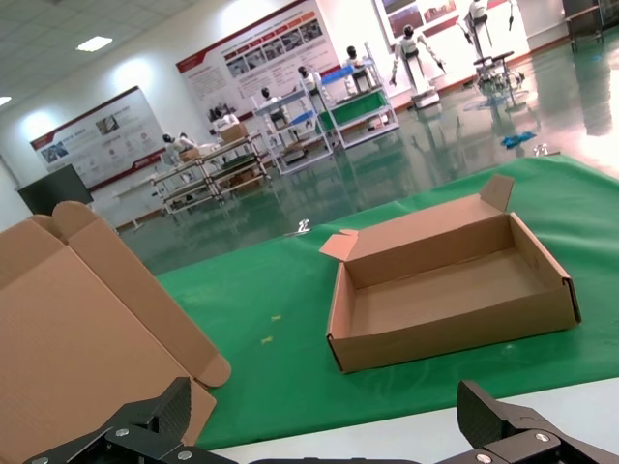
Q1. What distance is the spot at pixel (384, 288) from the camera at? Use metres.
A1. approximately 0.554 m

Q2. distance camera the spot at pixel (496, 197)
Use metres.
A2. approximately 0.569 m

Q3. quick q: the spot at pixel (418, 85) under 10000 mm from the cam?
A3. yes

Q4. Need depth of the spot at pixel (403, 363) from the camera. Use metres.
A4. approximately 0.400 m

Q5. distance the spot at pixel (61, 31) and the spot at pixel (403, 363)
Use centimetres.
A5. approximately 589.8 cm

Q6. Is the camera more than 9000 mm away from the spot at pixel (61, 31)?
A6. no

